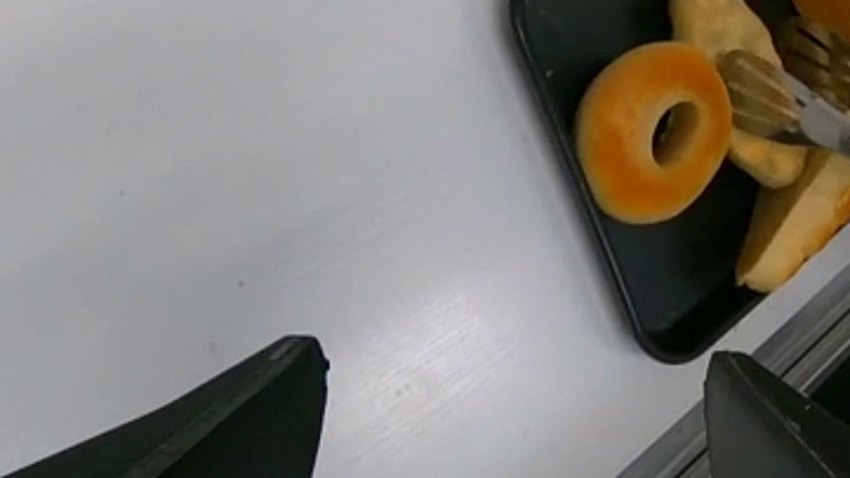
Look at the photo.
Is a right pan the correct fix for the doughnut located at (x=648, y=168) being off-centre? yes
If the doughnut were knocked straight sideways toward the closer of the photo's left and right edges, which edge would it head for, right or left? right
